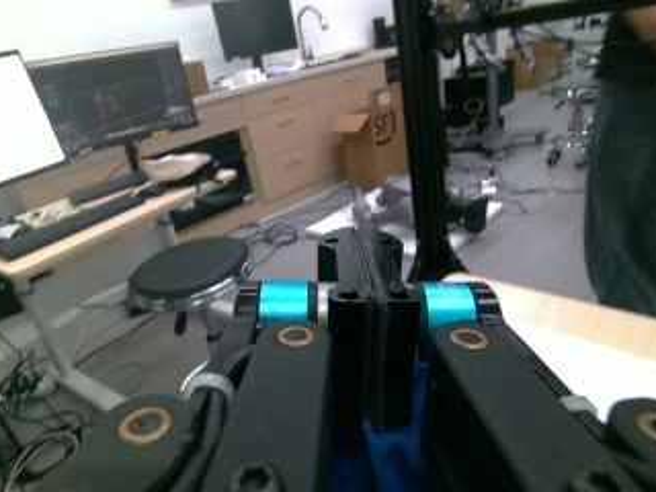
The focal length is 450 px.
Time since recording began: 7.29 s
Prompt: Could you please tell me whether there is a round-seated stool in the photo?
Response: Yes, there is a stool with a round black seat.

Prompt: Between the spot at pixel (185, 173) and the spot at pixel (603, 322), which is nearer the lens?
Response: The spot at pixel (603, 322)

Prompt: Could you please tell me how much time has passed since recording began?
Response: 7.29 s

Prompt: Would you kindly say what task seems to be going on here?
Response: No clear task is under way; the gripper appears closed and idle.

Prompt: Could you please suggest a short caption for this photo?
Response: Robot gripper in a cluttered lab

